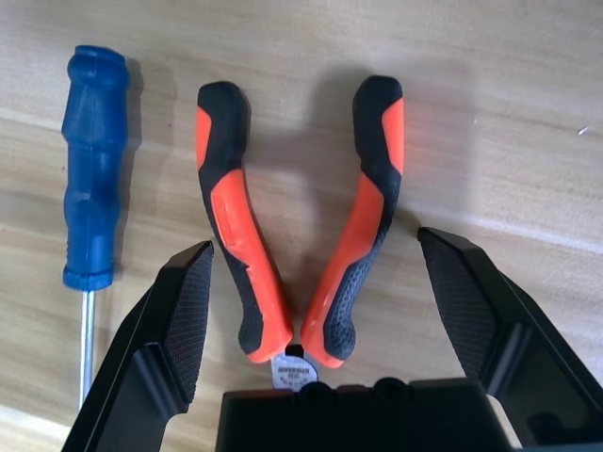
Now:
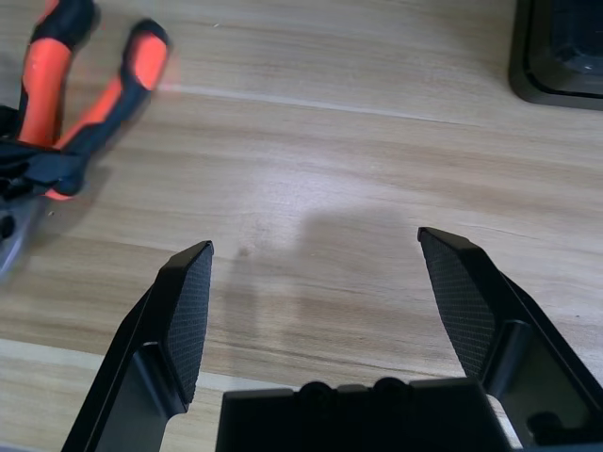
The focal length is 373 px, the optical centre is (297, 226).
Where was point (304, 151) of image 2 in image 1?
out of view
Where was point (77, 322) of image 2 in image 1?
out of view
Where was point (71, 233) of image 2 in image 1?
hidden
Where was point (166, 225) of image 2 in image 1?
hidden
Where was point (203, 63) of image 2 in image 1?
[534, 189]
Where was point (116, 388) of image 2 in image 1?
on the gripper
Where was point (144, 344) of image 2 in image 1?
on the gripper
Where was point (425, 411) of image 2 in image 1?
on the gripper
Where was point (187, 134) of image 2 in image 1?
hidden
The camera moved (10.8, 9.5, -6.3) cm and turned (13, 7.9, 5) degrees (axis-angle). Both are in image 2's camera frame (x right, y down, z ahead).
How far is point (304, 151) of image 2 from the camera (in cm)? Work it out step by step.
Match in image 1: out of view, so can't triangulate
Depth by eye ≈ 18.6 cm
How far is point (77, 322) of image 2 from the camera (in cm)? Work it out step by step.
Match in image 1: out of view, so can't triangulate
Depth by eye ≈ 18.7 cm
